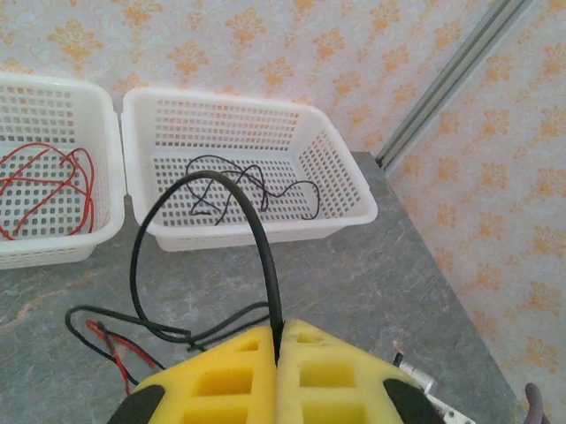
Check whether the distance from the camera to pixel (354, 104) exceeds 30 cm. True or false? true
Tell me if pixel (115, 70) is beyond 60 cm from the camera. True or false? false
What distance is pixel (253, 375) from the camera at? about 6.7 cm
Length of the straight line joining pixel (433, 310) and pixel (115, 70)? about 62.2 cm
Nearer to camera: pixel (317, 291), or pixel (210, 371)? pixel (210, 371)
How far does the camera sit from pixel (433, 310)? about 58.9 cm
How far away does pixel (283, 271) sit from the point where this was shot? about 53.1 cm
